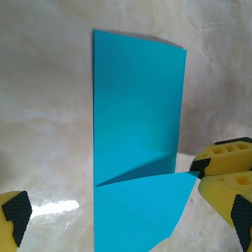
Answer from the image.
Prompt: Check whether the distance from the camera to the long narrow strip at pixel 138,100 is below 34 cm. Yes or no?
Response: Yes

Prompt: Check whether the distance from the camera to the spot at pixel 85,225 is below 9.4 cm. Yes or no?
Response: No

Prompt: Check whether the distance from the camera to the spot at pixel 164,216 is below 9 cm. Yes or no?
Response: No

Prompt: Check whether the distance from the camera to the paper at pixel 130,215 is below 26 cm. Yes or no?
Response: Yes

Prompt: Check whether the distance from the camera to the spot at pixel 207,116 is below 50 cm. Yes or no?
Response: Yes

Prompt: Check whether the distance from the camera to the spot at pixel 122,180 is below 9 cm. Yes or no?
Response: No

